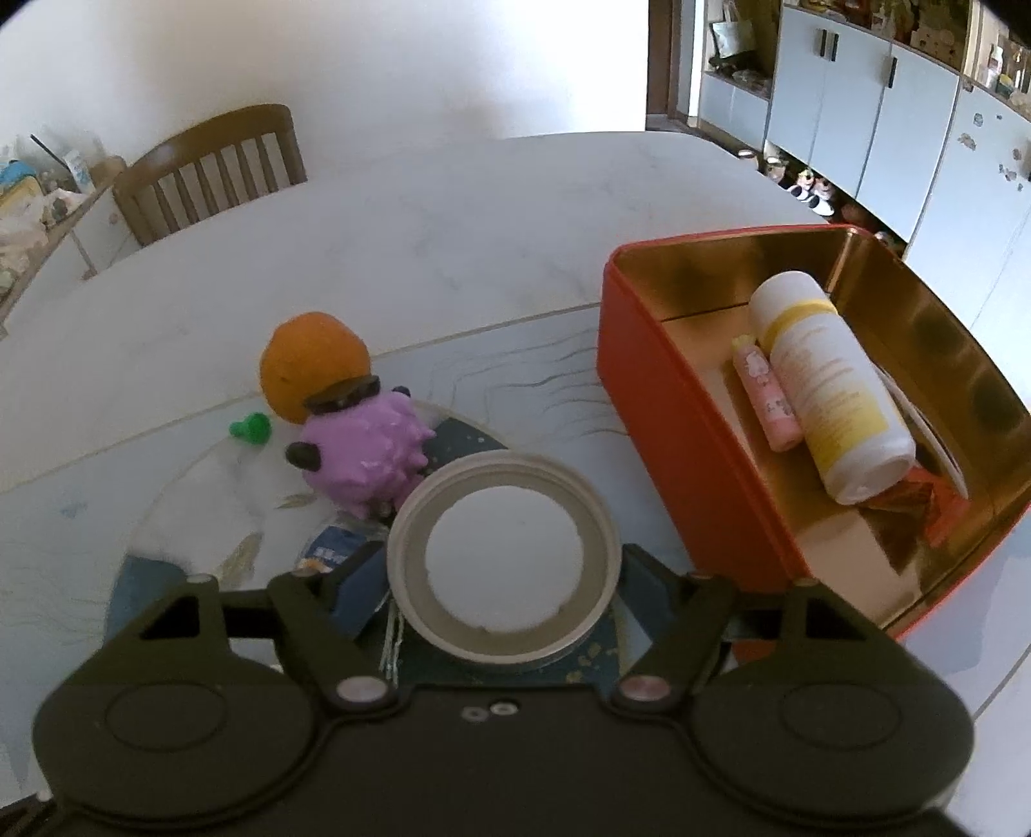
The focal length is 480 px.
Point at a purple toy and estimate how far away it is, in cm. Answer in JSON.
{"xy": [359, 449], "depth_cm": 16.4}
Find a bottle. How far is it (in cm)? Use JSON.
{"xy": [861, 443], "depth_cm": 14.1}
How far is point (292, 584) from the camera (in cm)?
8.7
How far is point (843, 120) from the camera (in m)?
1.301
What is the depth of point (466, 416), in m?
0.222
